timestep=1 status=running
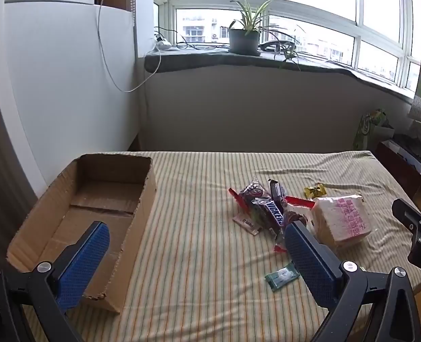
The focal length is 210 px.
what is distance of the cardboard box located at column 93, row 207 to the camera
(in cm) about 31.9 centimetres
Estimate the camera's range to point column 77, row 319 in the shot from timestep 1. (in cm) about 16.7 centimetres
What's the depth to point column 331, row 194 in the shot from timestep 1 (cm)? about 38.3 centimetres
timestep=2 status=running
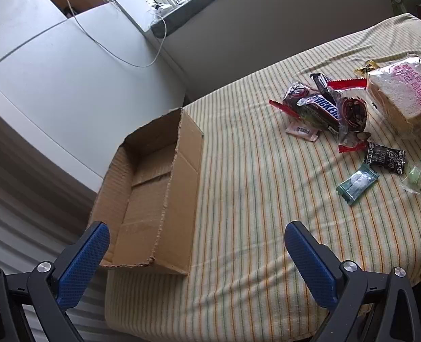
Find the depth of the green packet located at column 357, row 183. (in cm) about 17.1 centimetres
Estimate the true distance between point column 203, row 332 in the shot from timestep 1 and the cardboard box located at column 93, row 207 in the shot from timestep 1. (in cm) about 26.8 centimetres
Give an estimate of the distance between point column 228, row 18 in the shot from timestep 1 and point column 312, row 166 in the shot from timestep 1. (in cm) about 133.5 centimetres
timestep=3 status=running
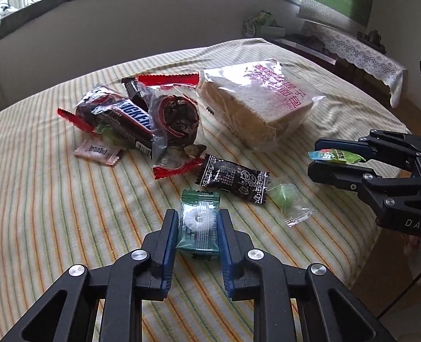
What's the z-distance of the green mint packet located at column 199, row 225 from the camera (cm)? about 11.6 centimetres
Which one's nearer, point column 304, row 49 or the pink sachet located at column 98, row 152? the pink sachet located at column 98, row 152
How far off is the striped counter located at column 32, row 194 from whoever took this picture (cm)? about 12.5 centimetres
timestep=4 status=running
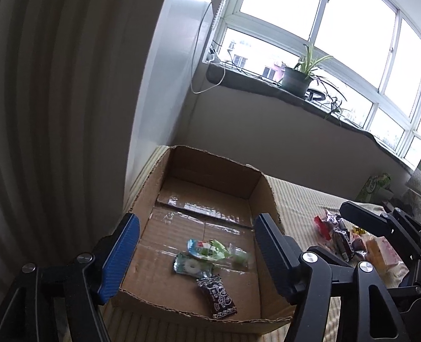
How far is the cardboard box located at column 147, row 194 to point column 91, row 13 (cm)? about 21.4 centimetres
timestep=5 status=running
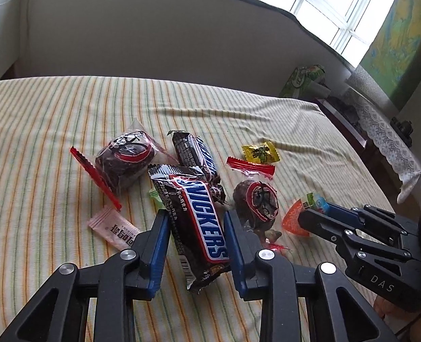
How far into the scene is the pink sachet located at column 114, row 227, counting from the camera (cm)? about 12.2 centimetres
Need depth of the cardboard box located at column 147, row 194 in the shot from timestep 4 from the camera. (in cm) about 23.8 centimetres
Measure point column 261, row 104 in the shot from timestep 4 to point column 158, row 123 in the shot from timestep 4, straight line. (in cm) about 55.7 centimetres
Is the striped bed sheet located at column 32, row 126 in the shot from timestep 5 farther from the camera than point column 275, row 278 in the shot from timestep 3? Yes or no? yes
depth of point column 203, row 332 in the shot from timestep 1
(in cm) about 18.3 centimetres
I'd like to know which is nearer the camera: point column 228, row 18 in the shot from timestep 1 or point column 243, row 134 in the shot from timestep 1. point column 243, row 134 in the shot from timestep 1
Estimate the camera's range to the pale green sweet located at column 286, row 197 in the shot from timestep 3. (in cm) about 14.8 centimetres
